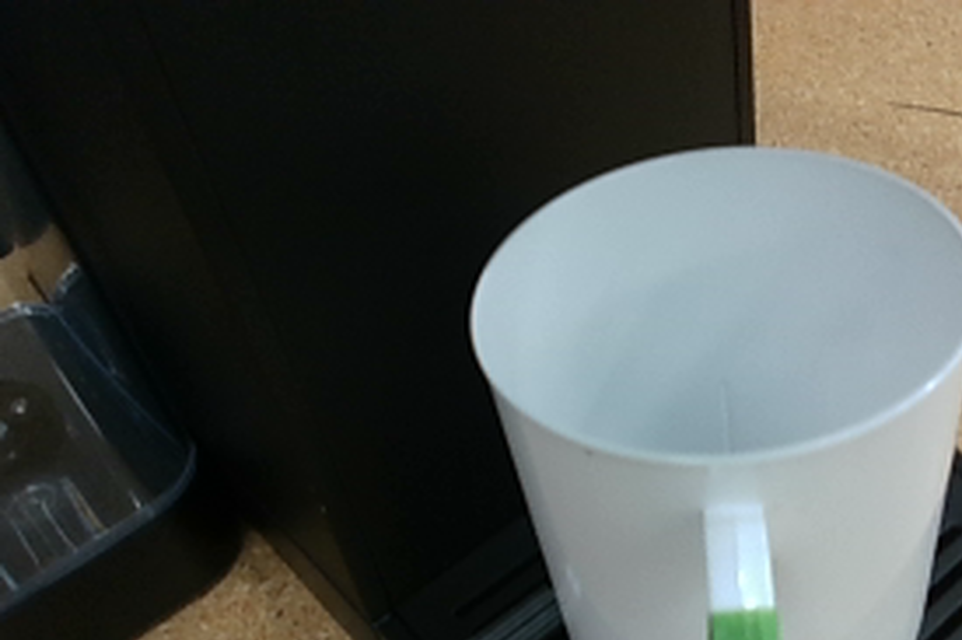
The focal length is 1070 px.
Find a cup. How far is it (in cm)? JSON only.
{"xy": [722, 330], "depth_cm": 19.9}
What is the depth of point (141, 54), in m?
0.142
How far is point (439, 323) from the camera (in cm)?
19.6
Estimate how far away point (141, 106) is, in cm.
14.7
